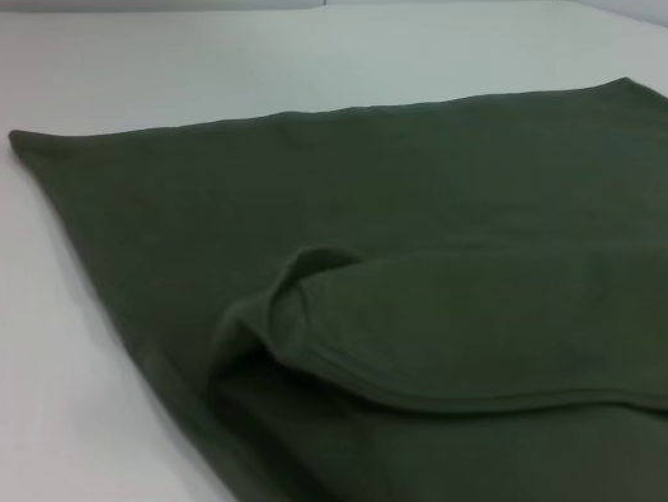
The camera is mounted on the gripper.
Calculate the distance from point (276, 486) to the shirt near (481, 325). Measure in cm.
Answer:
Roughly 11.6 cm in a straight line.
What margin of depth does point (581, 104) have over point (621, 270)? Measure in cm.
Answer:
By about 25.5 cm.
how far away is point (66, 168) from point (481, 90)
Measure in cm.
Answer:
About 36.1 cm, straight-line.
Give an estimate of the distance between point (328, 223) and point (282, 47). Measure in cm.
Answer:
38.5 cm
